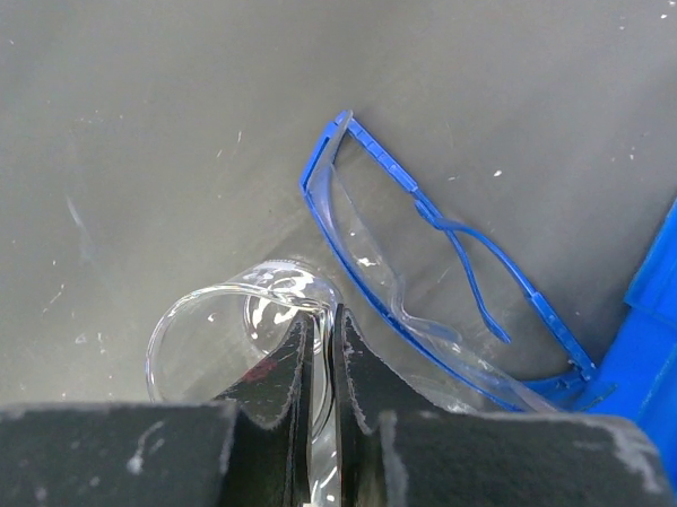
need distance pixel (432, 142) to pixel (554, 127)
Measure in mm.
49 mm
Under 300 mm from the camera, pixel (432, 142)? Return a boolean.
True
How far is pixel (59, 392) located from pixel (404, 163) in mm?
205 mm
